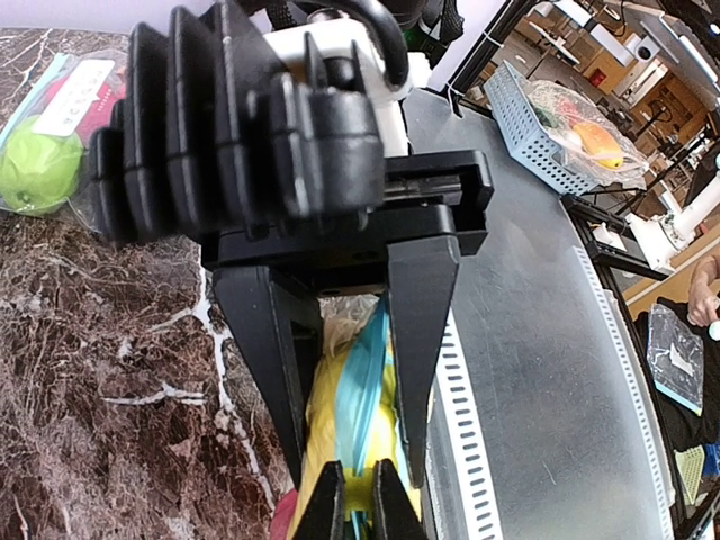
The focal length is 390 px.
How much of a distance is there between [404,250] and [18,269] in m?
0.293

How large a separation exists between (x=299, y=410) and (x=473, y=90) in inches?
31.41

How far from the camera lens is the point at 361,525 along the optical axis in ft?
0.267

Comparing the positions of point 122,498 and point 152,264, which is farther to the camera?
point 152,264

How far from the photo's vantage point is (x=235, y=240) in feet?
0.380

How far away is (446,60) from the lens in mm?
623

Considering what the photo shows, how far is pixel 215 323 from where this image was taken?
0.276 metres

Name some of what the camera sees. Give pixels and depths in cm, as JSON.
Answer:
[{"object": "green fruit", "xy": [39, 169], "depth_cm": 20.5}]

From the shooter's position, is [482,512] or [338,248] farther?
[482,512]

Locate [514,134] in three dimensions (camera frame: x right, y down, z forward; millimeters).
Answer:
(295, -247, 622)

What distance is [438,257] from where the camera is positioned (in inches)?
4.14

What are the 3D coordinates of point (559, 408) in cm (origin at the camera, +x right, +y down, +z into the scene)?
(23.7, 15.6, 37.5)

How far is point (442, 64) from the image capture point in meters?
0.631

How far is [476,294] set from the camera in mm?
411

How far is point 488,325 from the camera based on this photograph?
1.292ft

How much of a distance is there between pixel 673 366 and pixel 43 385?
3.055 ft

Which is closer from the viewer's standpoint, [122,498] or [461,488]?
[122,498]

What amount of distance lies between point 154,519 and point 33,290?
0.184m
